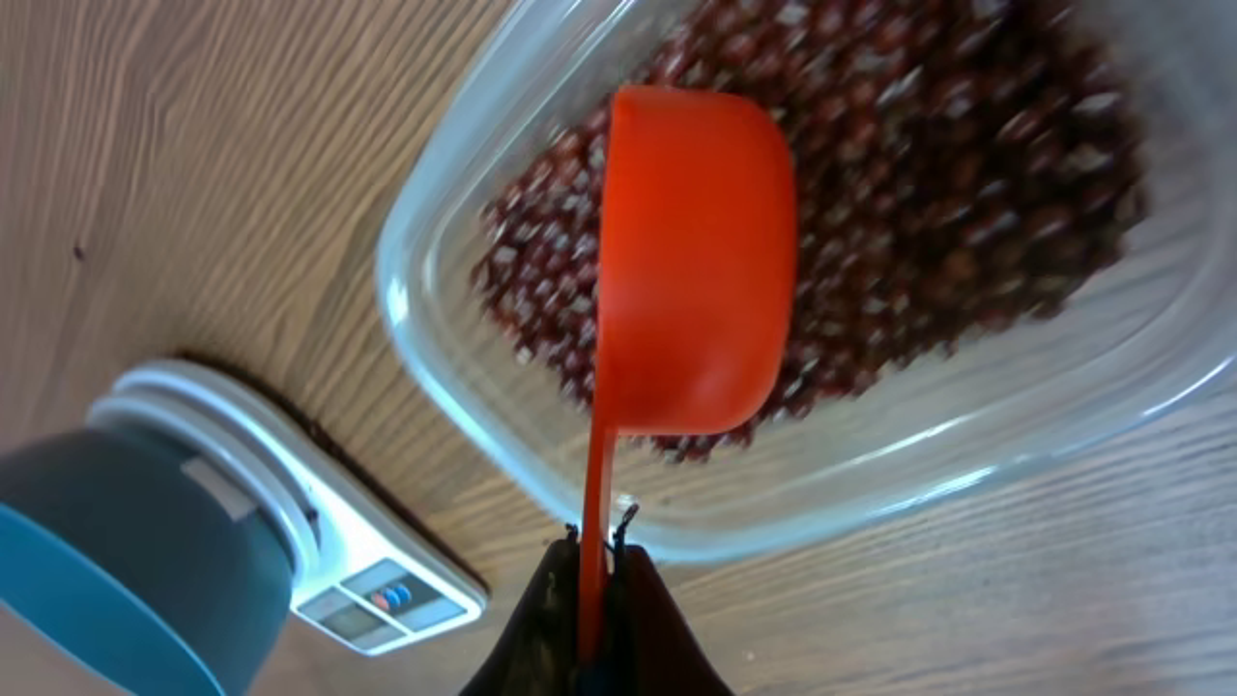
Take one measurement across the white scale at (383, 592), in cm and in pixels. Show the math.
Actual size ~ 21.8 cm
Edges: (129, 372), (430, 636)
Apparent size = sqrt((430 - 129)**2 + (636 - 372)**2) = 400 px
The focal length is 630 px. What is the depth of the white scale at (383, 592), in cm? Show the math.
Distance = focal length * actual size / apparent size = 630 * 21.8 / 400 = 34.3 cm
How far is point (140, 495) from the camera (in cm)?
26.2
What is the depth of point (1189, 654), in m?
0.211
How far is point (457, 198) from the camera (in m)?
0.134
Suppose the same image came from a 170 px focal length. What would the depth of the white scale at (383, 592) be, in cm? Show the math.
Distance = focal length * actual size / apparent size = 170 * 21.8 / 400 = 9.3 cm
